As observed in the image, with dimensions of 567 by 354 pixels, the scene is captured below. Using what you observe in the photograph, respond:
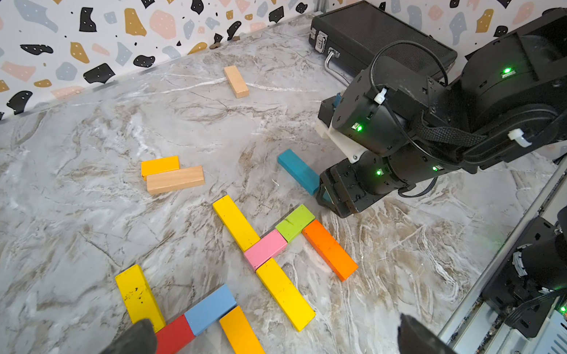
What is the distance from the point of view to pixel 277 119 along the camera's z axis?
51.3 centimetres

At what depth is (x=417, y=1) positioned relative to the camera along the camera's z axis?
0.632 metres

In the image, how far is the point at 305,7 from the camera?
31.35 inches

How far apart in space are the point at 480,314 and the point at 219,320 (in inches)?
14.23

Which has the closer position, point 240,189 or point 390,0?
point 240,189

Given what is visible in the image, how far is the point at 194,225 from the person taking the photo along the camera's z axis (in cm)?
37.0

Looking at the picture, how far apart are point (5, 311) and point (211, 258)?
0.255m

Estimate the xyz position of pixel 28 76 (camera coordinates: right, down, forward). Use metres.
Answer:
(-0.486, -0.179, 0.460)

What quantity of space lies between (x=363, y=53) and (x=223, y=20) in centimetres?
36.4

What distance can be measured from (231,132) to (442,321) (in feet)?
1.446

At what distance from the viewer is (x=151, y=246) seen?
34.6cm

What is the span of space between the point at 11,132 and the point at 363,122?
603 mm

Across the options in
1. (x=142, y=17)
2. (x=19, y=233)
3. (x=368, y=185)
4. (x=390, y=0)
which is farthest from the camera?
(x=390, y=0)

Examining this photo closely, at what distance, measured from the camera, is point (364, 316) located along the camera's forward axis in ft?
1.063

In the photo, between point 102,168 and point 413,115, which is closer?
point 413,115

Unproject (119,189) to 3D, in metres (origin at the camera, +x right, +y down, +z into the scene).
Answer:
(-0.268, 0.021, 0.390)

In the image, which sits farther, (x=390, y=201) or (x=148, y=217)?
(x=390, y=201)

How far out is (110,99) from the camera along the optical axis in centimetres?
49.9

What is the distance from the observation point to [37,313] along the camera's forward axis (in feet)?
0.939

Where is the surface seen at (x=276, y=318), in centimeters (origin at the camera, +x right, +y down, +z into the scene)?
(-1.0, 17.5, 31.1)

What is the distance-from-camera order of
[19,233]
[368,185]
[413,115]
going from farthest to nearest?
[19,233] > [368,185] > [413,115]

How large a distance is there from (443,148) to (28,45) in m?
0.670

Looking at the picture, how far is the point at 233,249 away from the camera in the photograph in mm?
355
